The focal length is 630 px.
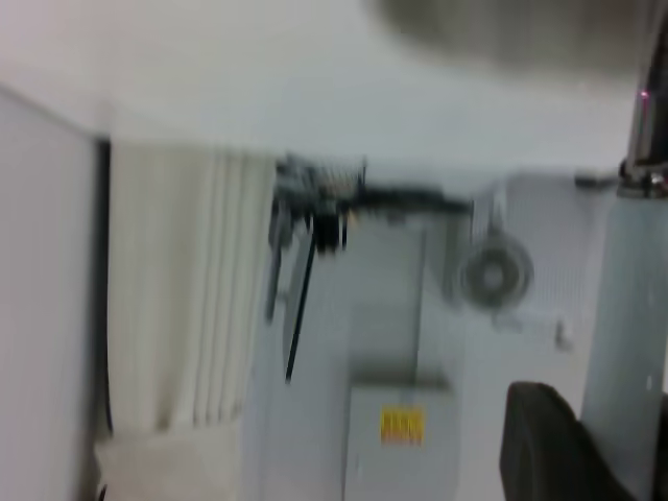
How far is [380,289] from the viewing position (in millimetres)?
2689

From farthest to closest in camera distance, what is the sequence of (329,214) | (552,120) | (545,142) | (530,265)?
(530,265) > (329,214) > (545,142) > (552,120)

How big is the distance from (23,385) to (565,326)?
7.541 feet

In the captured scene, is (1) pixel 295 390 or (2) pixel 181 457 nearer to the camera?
(2) pixel 181 457

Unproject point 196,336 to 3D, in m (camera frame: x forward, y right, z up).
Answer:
(0.770, -0.159, -0.098)

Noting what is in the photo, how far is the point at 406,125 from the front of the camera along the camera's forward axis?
0.543 meters

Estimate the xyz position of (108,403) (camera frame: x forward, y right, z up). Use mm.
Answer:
(744, -256, -172)

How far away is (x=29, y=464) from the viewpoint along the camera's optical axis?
62.3 cm

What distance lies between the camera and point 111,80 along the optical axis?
48.1cm

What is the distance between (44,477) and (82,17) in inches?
19.47

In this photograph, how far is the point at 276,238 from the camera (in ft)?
6.282

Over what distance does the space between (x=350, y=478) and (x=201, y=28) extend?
254.6cm

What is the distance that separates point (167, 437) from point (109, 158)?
33.5 cm

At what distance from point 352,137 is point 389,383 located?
7.177 ft

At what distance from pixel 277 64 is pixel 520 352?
2473 mm

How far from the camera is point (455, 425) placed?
267.2 cm

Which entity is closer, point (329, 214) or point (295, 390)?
point (329, 214)

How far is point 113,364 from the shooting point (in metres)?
0.739

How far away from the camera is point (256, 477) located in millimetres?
2671

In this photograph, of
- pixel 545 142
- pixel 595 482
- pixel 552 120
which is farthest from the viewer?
pixel 545 142

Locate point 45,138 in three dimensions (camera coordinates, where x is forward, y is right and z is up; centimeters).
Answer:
(59.9, -26.4, 11.0)

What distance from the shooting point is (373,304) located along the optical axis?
2688 mm

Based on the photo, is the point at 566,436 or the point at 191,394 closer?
the point at 566,436
